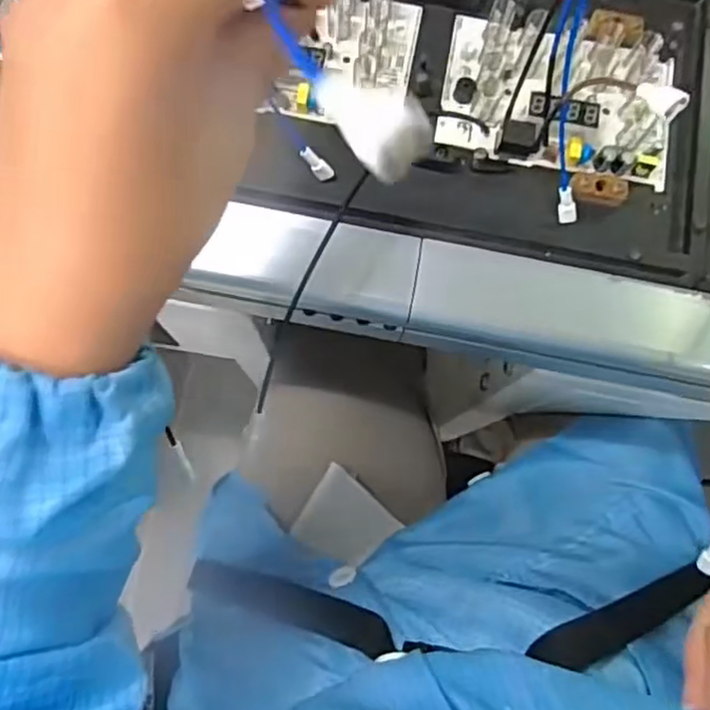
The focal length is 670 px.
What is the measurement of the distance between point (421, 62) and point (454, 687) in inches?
12.78

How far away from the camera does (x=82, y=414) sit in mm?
185

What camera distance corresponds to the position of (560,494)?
20.81 inches

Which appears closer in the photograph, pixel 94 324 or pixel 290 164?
pixel 94 324

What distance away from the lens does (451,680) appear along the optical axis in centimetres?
30.2

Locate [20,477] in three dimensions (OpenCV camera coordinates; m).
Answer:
(-0.088, 0.032, 0.179)

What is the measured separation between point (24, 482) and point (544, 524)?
41.4 cm

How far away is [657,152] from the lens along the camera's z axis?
1.230ft

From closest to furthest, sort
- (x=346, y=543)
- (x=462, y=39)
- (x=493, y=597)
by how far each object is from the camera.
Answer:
(x=462, y=39) < (x=493, y=597) < (x=346, y=543)

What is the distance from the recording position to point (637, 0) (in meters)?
0.404

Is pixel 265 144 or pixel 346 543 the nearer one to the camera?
pixel 265 144

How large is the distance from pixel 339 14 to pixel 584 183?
17.4 centimetres

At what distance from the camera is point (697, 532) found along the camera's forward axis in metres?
0.544

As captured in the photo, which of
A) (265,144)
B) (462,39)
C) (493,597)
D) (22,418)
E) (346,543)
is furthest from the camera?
(346,543)

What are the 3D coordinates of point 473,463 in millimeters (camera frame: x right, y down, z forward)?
(122, 111, 686)

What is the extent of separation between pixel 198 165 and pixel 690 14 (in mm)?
371

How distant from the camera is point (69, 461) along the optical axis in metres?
0.187

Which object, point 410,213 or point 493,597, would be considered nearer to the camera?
point 410,213

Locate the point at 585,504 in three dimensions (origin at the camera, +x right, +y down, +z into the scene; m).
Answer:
(0.184, 0.119, 0.532)

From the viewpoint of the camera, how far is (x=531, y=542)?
0.497m

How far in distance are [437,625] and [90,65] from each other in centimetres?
36.9

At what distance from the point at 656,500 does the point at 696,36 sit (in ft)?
1.163

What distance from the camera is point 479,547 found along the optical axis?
48.7 cm
